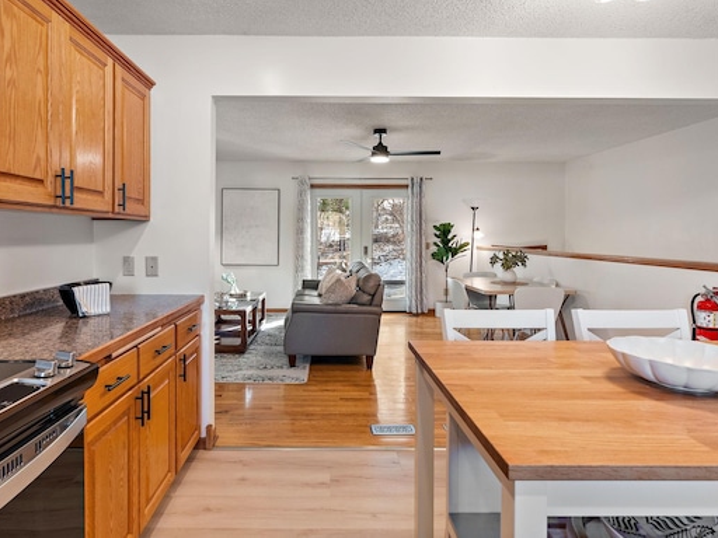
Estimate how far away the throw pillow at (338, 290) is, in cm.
398.4
